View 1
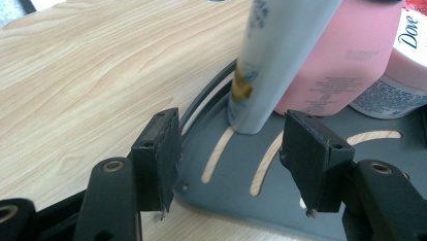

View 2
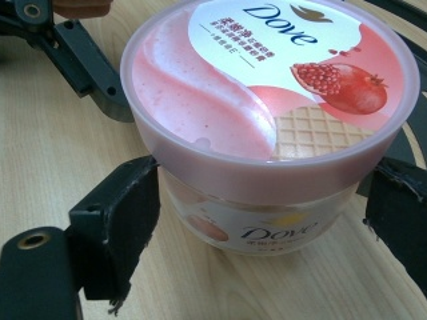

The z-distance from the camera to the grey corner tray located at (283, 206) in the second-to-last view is 18 centimetres.
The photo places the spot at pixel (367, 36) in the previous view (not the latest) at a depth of 13 centimetres.
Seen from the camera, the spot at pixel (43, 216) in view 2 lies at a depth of 18 centimetres.
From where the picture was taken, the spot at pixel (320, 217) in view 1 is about 17 centimetres away.
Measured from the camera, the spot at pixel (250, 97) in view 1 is 16 centimetres away.
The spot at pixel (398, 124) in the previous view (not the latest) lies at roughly 22 centimetres from the camera.
